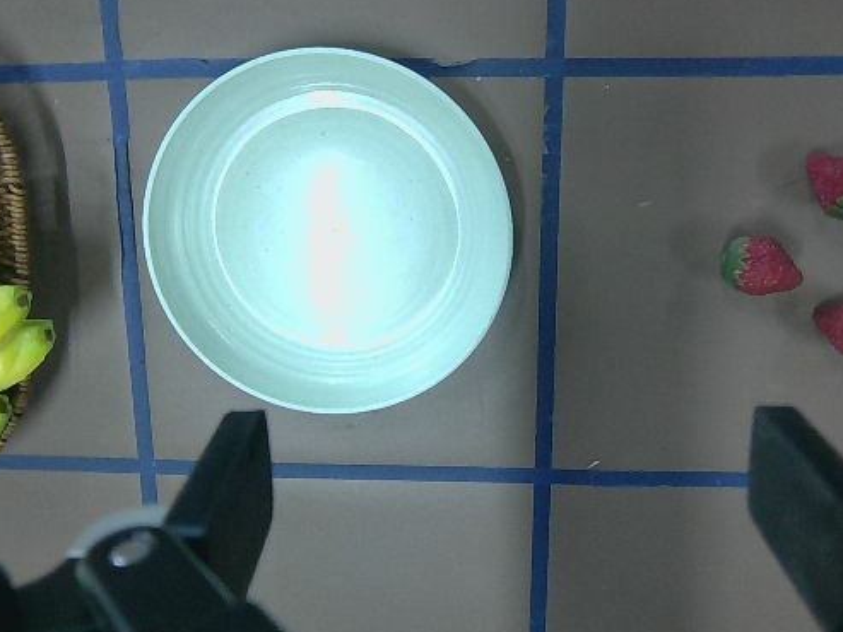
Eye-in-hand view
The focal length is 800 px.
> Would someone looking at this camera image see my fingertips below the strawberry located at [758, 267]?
Yes.
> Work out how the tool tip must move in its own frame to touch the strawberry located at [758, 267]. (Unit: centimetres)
Right: 13.9 cm, down: 3.1 cm and forward: 25.1 cm.
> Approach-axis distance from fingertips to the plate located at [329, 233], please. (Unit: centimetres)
Approximately 27.8 cm.
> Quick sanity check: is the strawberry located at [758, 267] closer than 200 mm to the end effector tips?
No.
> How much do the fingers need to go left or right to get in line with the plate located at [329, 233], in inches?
Left: 3.3 in.
